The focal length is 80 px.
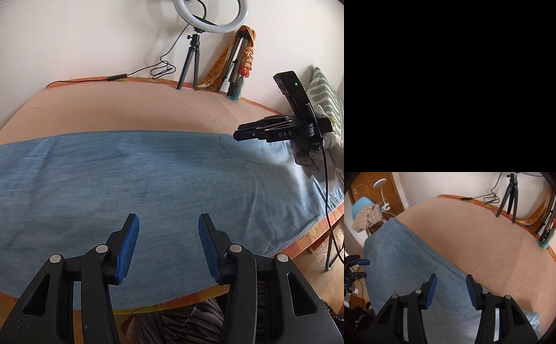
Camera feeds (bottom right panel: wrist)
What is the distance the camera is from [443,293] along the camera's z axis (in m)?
0.129

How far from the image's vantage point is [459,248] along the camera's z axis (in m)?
0.186

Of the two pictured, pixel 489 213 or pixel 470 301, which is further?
pixel 489 213

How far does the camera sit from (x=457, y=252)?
18.2 cm

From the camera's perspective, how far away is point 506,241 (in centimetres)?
19.0

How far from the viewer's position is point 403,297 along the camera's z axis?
0.067 meters

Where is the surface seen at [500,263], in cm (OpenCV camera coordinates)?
(11.1, 1.7, 15.7)

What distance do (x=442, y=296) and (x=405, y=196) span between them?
179.2 centimetres

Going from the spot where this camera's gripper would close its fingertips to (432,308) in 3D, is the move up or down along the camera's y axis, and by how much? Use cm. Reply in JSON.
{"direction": "down", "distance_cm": 5.4}

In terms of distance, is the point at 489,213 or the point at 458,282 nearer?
the point at 458,282

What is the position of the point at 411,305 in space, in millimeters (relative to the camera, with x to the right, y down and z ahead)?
(-33, 42, 54)

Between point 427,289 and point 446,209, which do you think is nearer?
point 427,289

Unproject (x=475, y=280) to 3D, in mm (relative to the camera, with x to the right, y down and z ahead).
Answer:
(47, 47, 144)

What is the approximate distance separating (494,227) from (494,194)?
0.587 feet

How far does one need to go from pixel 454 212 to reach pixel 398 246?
23.4 centimetres

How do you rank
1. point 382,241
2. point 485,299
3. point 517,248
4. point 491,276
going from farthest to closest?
point 382,241
point 517,248
point 491,276
point 485,299

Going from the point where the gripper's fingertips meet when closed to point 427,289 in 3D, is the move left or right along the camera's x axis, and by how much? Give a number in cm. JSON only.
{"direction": "left", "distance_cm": 2.6}

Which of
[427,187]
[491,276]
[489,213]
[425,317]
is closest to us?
[425,317]

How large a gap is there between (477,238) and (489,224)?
8.9cm

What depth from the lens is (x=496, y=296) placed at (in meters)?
0.068

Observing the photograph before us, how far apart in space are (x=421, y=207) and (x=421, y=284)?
16.43 inches

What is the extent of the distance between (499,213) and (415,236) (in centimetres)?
31.7

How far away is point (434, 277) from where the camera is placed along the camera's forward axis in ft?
0.340

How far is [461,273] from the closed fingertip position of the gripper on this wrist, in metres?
0.027

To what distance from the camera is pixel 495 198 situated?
250mm

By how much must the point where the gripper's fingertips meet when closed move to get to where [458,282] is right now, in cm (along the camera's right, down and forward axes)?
(1.3, 0.9, 0.8)

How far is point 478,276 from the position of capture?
0.485 ft
